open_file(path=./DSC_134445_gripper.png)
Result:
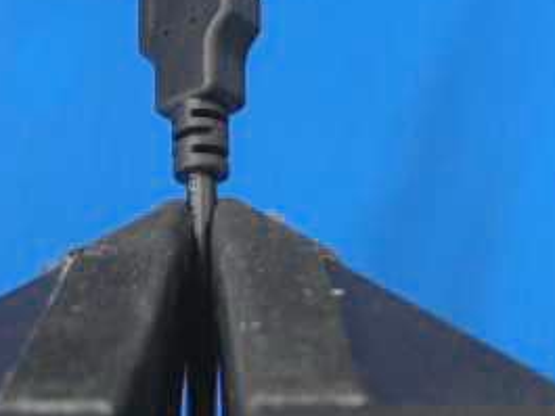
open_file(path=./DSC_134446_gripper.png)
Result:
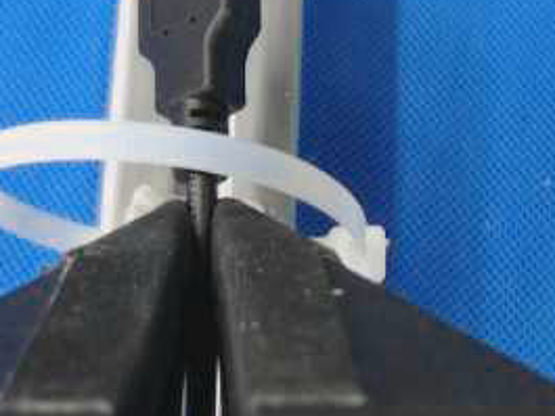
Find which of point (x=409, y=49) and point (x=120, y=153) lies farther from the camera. point (x=409, y=49)
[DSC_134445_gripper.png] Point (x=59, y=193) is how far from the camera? about 23.8 centimeters
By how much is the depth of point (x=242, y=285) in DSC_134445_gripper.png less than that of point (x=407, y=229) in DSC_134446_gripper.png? 11.8 centimeters
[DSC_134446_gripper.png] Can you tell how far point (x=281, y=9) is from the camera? about 22.5 centimeters
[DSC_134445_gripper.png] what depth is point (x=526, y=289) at about 24.3 centimeters
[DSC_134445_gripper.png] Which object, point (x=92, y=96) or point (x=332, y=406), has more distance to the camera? point (x=92, y=96)
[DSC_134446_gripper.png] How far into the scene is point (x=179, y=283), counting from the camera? about 13.2 centimeters
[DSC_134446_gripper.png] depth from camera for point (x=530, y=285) about 23.8 centimeters
